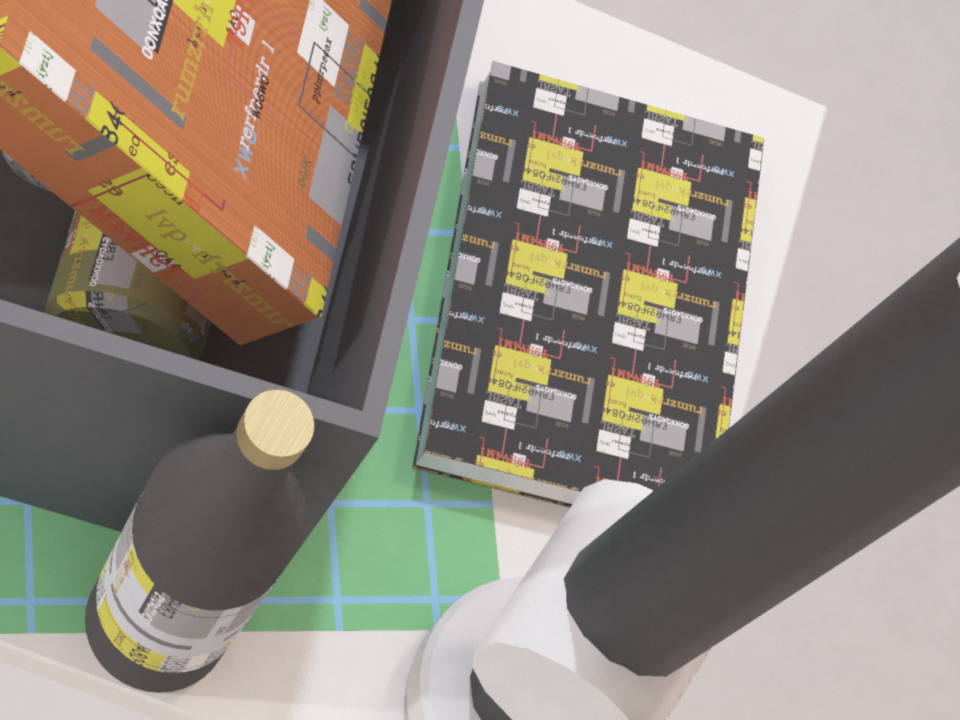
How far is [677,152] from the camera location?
5.182 ft

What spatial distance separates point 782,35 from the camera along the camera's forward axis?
266.6 cm

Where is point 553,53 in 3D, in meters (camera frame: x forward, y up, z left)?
(1.613, 0.182, -0.044)

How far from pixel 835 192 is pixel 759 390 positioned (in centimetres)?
23.2

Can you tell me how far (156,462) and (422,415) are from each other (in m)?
0.213

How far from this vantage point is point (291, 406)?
1.152m

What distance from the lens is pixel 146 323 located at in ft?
4.570

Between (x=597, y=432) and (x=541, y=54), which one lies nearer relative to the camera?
(x=597, y=432)

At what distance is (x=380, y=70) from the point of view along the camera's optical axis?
1.572m

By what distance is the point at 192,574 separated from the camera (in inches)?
48.48

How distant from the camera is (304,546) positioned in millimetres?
1454

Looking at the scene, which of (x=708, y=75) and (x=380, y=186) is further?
(x=708, y=75)

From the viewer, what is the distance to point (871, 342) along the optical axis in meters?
0.982

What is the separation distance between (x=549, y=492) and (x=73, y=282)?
29.0 cm

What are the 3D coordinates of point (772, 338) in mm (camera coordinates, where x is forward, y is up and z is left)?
(2536, 20, -273)

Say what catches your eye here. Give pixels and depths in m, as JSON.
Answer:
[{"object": "book", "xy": [588, 291], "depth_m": 1.529}]

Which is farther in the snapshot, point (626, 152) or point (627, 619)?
point (626, 152)

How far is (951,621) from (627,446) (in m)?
1.056
